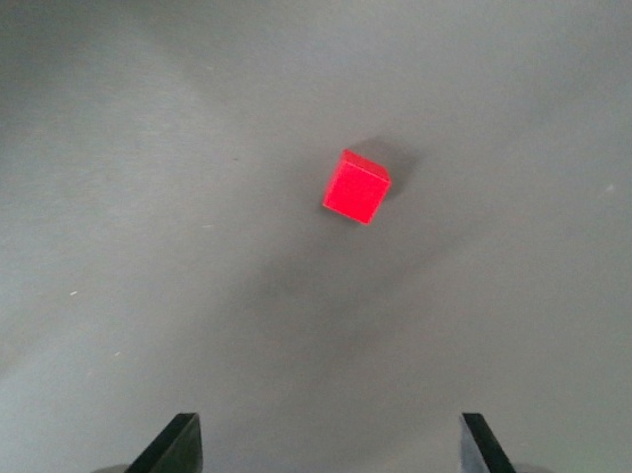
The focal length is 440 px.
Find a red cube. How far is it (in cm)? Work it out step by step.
Pixel: (359, 187)
Edge pixels: (332, 176), (382, 199)
Size in the image = sqrt((382 - 332)**2 + (199 - 176)**2) = 55 px
True size ~ 3.7 cm
Depth = focal length * true size / size in the image = 440 * 3.7 / 55 = 29.6 cm
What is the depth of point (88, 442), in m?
0.472
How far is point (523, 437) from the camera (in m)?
0.468
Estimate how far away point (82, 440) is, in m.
0.471
